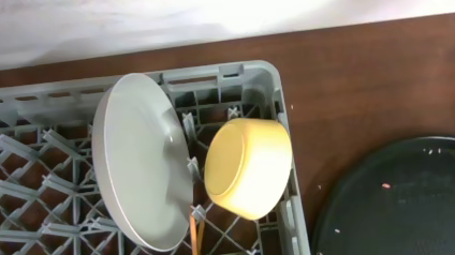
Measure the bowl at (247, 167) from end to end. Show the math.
Real size ≈ 10.4 cm
Edges: (236, 213), (259, 119)
Apparent size = √((259 − 236)² + (213 − 119)²) = 97 px
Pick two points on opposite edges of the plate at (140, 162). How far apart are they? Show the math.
Real size ≈ 17.7 cm
Edges: (127, 75), (156, 250)
Apparent size = √((156 − 127)² + (250 − 75)²) = 177 px
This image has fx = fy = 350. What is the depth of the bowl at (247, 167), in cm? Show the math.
Distance = focal length × real size ÷ apparent size = 350 × 10.4 ÷ 97 = 37.5 cm
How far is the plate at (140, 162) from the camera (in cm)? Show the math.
Distance = focal length × real size ÷ apparent size = 350 × 17.7 ÷ 177 = 35.0 cm
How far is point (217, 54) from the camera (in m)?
0.530
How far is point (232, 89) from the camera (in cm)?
46.3
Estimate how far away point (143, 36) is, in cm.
49.9
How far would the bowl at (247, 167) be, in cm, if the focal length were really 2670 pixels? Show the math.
Distance = focal length × real size ÷ apparent size = 2670 × 10.4 ÷ 97 = 286.3 cm
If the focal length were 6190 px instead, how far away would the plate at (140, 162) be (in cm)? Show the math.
Distance = focal length × real size ÷ apparent size = 6190 × 17.7 ÷ 177 = 619.0 cm
